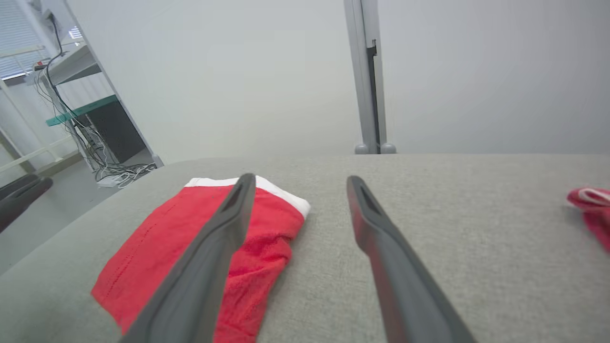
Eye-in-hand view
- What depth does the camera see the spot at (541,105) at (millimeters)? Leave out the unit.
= 444
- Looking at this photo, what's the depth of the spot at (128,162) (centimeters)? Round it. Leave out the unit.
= 187
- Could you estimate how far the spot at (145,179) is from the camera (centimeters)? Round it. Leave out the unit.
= 53
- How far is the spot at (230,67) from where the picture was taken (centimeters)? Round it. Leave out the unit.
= 70
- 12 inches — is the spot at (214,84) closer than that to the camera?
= No.
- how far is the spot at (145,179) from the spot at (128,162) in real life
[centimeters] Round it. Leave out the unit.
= 170
